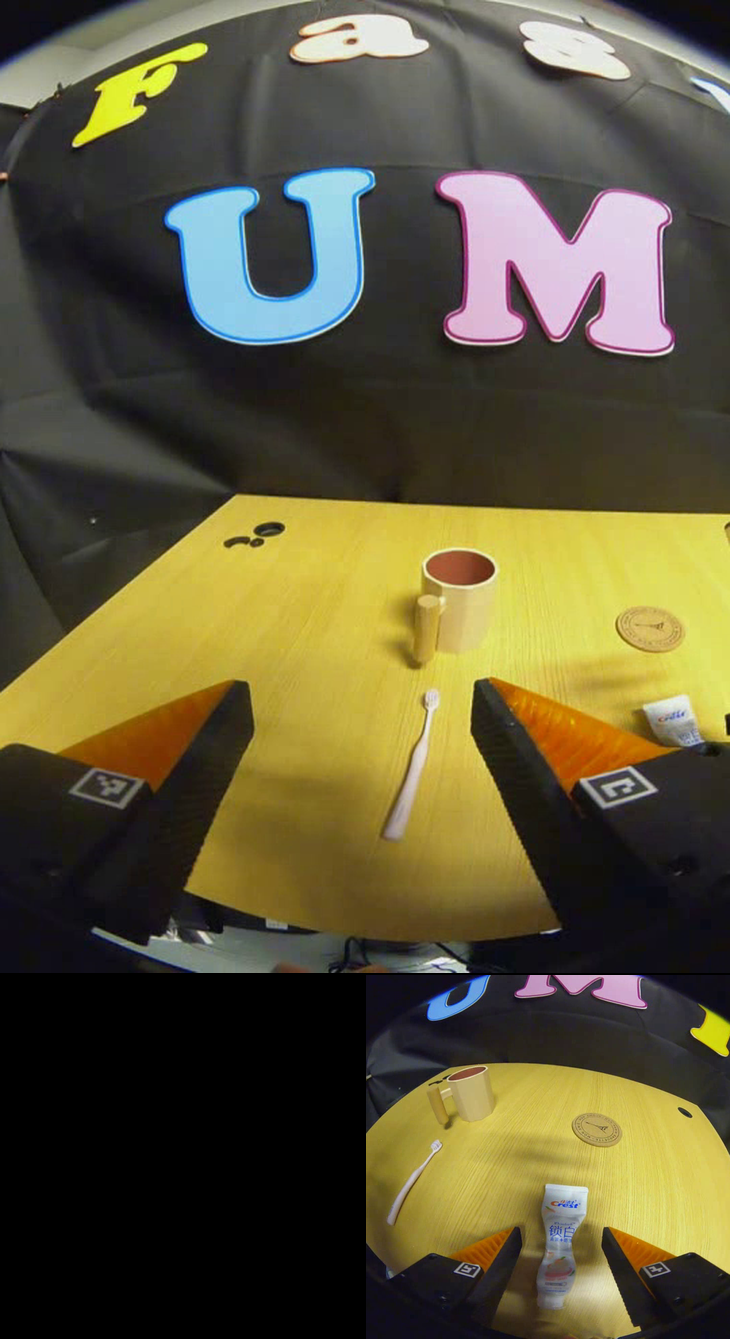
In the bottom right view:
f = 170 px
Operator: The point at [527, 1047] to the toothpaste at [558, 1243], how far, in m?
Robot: 0.607m
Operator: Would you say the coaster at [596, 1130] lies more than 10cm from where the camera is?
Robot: yes
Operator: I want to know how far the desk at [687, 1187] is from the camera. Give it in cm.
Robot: 19.4cm
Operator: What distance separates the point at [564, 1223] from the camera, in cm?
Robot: 14.9cm
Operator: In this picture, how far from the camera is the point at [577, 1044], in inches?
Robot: 15.3in
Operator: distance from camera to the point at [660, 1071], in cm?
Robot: 36.7cm
